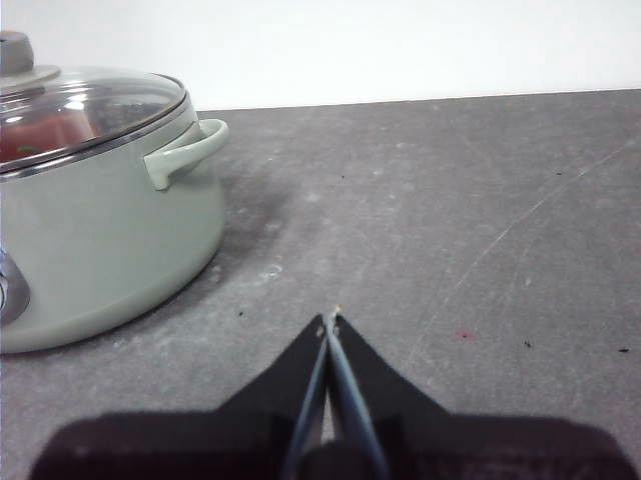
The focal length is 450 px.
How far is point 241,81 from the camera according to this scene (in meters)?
0.798

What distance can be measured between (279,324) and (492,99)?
0.544 m

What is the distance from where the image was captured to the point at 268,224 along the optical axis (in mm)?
448

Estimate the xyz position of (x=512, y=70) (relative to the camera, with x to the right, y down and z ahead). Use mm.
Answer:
(280, -257, 692)

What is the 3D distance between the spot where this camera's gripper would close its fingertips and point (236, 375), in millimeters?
174

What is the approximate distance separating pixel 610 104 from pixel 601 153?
0.578 ft

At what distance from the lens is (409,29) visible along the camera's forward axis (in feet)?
2.280

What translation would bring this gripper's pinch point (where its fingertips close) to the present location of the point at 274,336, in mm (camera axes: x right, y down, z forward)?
(-37, 42, 178)

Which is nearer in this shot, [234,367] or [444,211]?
[234,367]

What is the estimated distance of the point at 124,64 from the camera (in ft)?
2.708

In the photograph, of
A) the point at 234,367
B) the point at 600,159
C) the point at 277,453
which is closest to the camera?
the point at 277,453

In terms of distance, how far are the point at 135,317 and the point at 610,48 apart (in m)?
0.708

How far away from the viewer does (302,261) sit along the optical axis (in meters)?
0.386

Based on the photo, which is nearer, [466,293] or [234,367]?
[234,367]

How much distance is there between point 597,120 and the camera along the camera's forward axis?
0.572 meters

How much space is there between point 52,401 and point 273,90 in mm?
632

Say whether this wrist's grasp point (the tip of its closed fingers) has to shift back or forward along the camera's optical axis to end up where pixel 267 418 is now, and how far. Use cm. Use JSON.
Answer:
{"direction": "back", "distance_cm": 7.7}

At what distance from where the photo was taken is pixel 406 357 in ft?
0.926

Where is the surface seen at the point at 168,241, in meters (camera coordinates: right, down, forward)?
(-0.113, 0.002, 0.319)

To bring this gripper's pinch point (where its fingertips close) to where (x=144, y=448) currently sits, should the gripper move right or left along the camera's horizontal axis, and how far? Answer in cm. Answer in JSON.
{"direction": "left", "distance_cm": 2.1}

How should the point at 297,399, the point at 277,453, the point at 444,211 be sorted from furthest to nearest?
the point at 444,211 → the point at 297,399 → the point at 277,453

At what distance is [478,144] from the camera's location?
554 mm

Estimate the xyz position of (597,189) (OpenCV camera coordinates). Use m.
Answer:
(0.254, -0.046, 0.428)

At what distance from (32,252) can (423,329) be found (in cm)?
24.4

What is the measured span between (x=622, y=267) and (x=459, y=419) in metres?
0.337

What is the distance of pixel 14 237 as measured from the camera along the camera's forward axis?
0.843ft
